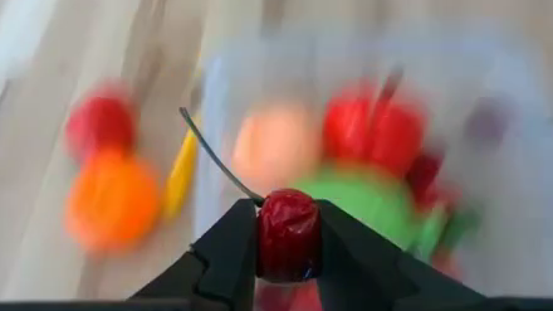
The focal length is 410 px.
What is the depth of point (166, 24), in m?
0.33
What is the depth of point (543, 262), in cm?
22.7
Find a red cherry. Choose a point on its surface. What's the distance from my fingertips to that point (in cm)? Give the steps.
Where the fingertips would meet: pixel (282, 217), depth: about 11.0 cm
Red cherry: pixel (289, 226), depth: about 8.8 cm
Ahead = object depth - fingertip depth = 8.8 - 11.0 = -2.2 cm
Right of the fingertips: about 0.0 cm
Down from the fingertips: about -0.2 cm
Total distance = sqrt(ahead^2 + right^2 + down^2) = sqrt((-2.2)^2 + 0.0^2 + (-0.2)^2) = 2.2 cm
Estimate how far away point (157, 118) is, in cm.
28.5
